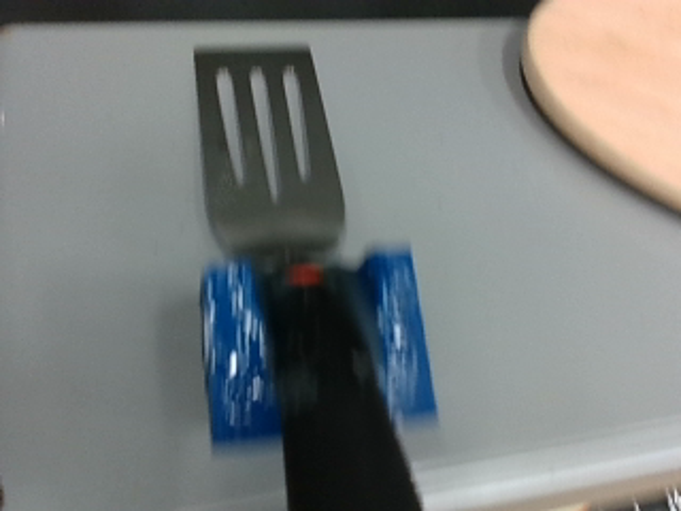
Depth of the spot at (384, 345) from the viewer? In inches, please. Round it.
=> 6in
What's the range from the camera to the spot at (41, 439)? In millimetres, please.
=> 164mm
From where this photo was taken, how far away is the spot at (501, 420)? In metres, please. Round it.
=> 0.19m
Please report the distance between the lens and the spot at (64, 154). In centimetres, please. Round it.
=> 21cm
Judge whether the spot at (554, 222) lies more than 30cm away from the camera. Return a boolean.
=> false
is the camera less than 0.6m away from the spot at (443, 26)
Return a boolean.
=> true
